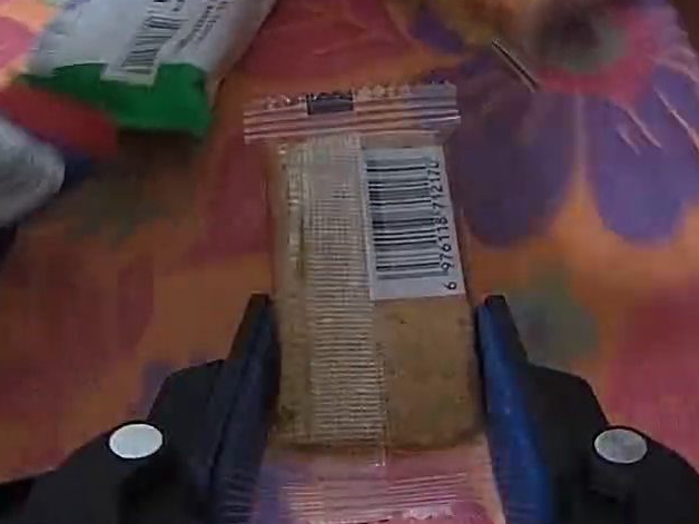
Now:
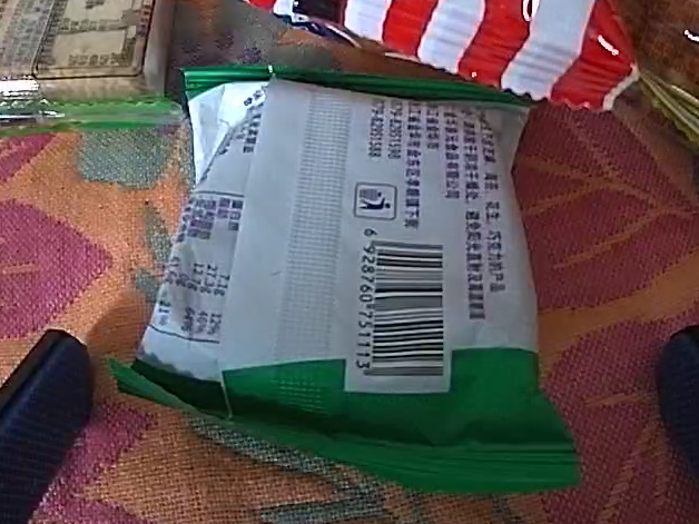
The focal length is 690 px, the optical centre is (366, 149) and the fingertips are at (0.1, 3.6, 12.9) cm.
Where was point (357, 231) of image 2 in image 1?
[144, 11]
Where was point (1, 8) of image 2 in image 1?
out of view
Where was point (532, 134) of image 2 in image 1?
out of view
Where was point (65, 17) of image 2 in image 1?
out of view
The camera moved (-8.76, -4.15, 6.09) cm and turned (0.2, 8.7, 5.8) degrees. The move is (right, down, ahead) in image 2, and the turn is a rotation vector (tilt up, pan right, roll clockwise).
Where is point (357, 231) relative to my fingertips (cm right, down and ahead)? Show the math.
Match in image 1: (144, 11)
Lens distortion: small
With the camera's turn undone = (144, 11) rotated by (-0.2, -8.7, -5.8) degrees = (8, 35)
Shift in x = 8 - 357 = -349 px
Pixels from centre = 8 - 366 = -358 px
Depth = (focal length * move right - pixels from centre * move ahead) / shift = (690 * (-8.76) - (-358) * 6.09) / (-349) = (-6044.4 - (-2180.22)) / (-349) = -3864.18 / (-349) = 11.1 cm
Right of the camera = (x - centre x) * depth / focal length = (357 - 366) * 11.1 / 690 = -0.1 cm
Down from the camera = (y - centre y) * depth / focal length = (231 - 149) * 11.1 / 690 = 1.3 cm
From the fingertips = (right, down, depth) - fingertips = (-0.1, 1.3, 11.1) - (0.1, 3.6, 12.9) = (-0.2, -2.3, -1.8) cm
Would closing now pinch that exact spot? no
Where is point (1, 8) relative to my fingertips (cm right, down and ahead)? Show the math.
Match in image 1: out of view, so can't triangulate
Depth by eye ≈ 13.7 cm
Right of the camera ≈ -8.2 cm
Down from the camera ≈ -3.2 cm
From the fingertips = (right, down, depth) - fingertips = (-8.2, -3.2, 13.7) - (0.1, 3.6, 12.9) = (-8.3, -6.8, 0.8) cm
Would closing now pinch that exact spot? no
